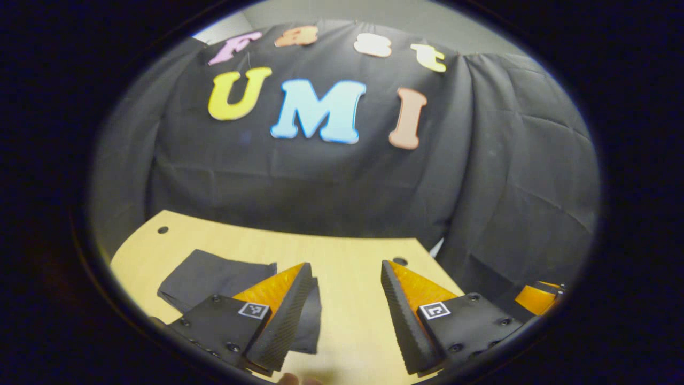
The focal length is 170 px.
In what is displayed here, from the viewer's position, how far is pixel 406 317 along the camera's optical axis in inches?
2.28

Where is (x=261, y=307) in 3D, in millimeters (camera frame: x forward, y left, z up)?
(59, 40, -63)

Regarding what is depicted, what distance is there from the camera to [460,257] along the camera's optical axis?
2.073ft

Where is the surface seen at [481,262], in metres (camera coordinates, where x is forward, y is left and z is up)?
(0.606, -0.719, -0.401)

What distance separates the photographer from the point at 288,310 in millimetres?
67

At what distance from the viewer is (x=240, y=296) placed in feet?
0.228

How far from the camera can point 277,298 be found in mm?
77

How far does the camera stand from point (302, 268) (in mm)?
133

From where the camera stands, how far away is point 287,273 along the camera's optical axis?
118mm

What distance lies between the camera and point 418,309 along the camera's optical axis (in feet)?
0.198

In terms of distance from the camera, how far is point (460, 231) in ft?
2.010
